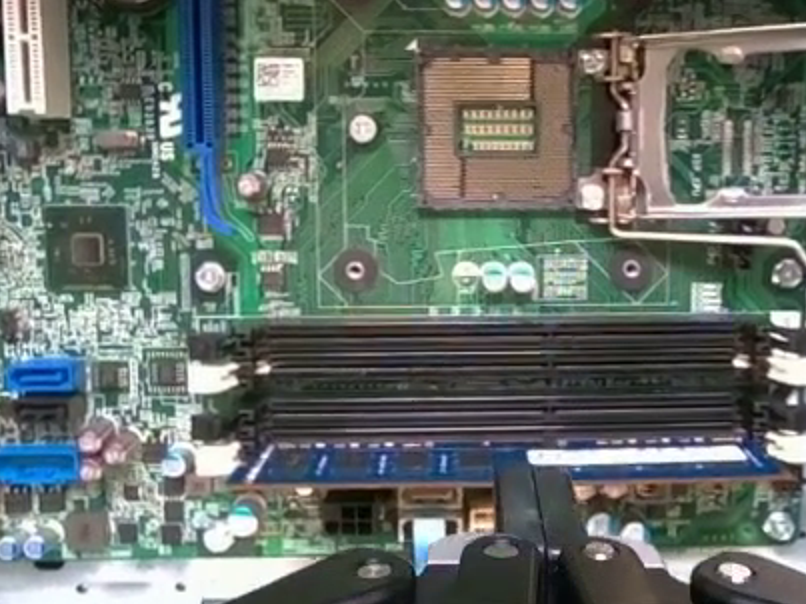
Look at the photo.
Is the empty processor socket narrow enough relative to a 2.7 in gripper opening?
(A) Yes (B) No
A
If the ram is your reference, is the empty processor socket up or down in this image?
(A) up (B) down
A
